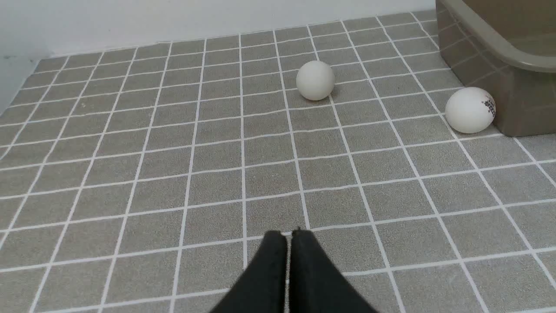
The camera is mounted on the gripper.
Is the marked ball at 471,109 closest to the right or left edge of the photo?
=> right
To approach the plain ball at 315,80 from the side away from the marked ball at 471,109, do I come in from the right or left, in the camera view?
=> left
